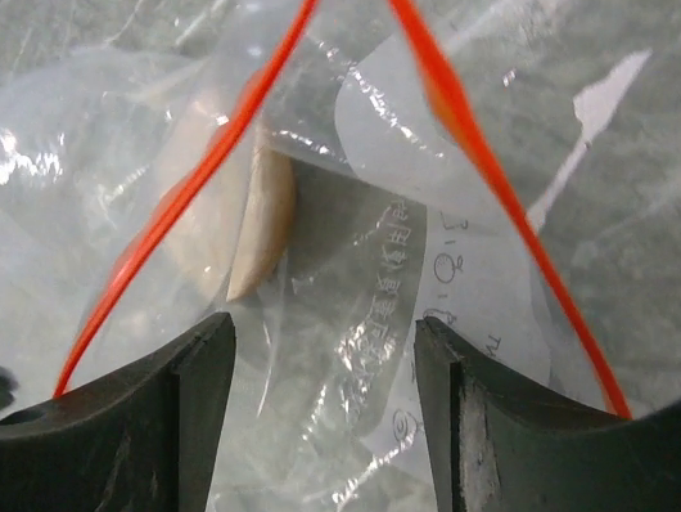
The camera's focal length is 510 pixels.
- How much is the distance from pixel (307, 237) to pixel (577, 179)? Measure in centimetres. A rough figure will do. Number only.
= 10
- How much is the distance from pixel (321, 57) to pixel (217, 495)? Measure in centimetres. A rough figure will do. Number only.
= 19
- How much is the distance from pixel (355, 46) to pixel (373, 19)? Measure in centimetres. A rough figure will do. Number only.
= 1
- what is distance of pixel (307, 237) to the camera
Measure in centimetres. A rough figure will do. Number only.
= 19
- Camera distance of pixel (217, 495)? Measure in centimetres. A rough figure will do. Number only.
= 22
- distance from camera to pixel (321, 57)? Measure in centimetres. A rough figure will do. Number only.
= 19
